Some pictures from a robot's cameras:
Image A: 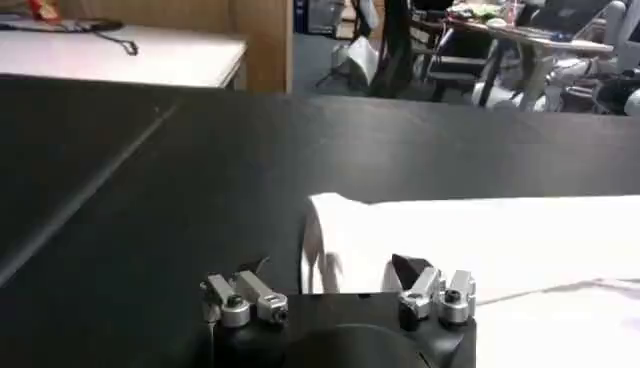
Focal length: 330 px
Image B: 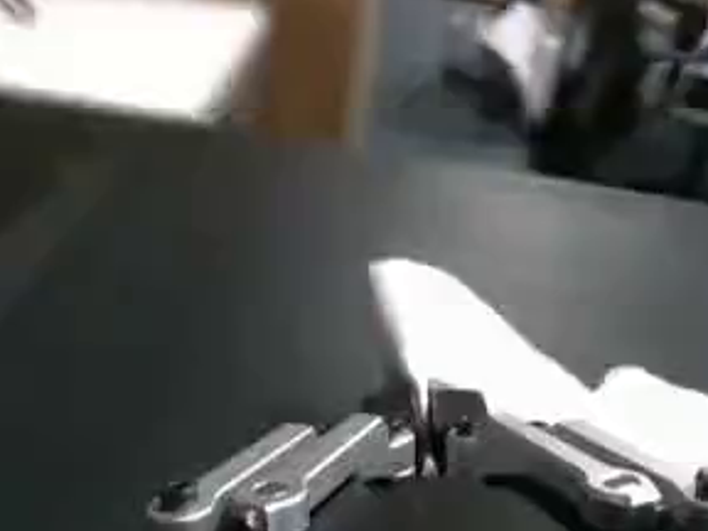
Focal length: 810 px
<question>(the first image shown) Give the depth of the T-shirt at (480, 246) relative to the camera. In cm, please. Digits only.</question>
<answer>26.3</answer>
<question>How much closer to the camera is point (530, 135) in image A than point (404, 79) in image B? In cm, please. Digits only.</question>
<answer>333.9</answer>
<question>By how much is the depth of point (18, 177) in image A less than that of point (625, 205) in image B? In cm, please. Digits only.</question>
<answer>27.3</answer>
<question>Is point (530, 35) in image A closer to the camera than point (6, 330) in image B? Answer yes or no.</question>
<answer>no</answer>
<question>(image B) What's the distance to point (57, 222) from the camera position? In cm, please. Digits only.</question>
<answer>44.2</answer>
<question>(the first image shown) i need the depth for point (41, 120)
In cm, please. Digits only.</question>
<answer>41.2</answer>
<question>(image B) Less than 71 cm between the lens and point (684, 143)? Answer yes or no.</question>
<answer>no</answer>
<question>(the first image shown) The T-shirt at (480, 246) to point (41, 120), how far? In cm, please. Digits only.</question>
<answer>51.6</answer>
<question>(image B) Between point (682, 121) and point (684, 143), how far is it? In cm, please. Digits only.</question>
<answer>4.8</answer>
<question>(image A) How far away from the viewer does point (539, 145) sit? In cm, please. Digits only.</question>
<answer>46.4</answer>
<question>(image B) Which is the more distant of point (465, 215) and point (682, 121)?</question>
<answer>point (682, 121)</answer>
